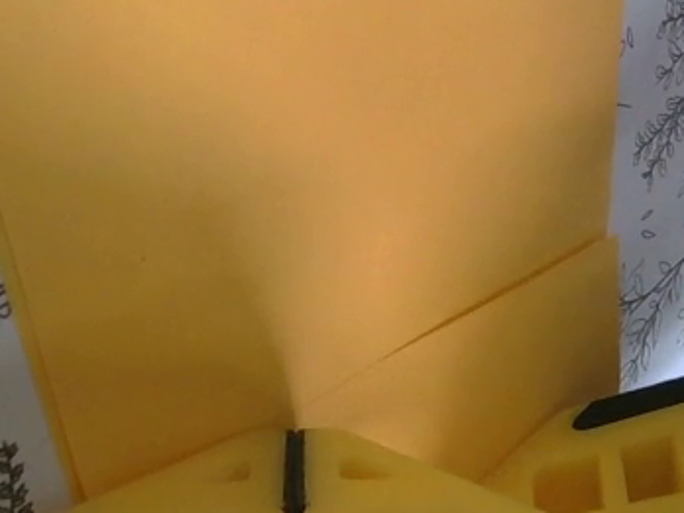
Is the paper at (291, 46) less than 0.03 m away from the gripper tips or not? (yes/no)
No
